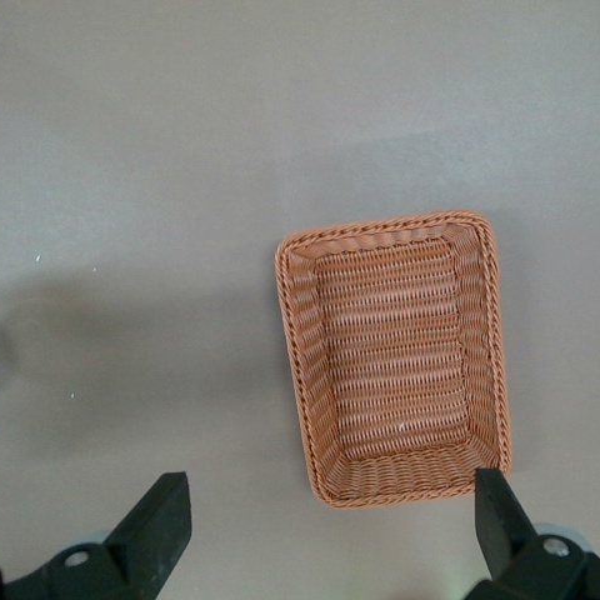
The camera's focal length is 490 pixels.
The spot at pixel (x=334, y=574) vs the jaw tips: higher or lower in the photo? lower
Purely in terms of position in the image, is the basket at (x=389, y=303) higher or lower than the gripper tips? higher
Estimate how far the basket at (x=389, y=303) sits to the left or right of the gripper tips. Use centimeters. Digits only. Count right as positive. +4.4
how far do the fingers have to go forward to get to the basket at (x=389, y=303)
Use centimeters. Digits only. 43.7
